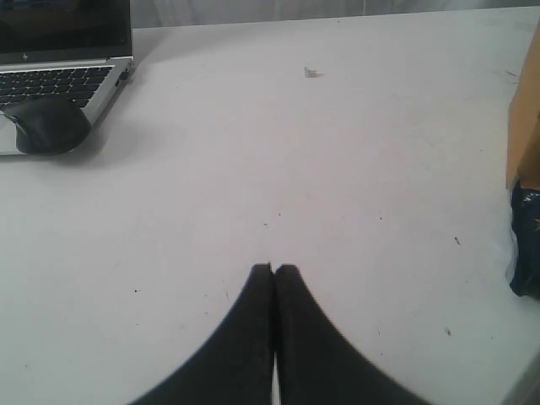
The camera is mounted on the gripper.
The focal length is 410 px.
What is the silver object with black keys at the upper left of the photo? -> It is a laptop.
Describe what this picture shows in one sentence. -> A mostly empty, slightly marked white surface has a laptop with a black mouse resting on it at the upper left, a partly visible brown object and a dark item at the right edge, and dark gripper fingers at the bottom.
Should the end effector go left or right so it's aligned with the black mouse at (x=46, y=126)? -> left
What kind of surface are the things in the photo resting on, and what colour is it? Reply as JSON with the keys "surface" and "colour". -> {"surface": "tabletop", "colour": "white"}
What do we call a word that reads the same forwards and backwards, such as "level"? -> It is called a palindrome.
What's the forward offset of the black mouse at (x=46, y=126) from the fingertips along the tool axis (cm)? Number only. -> 27
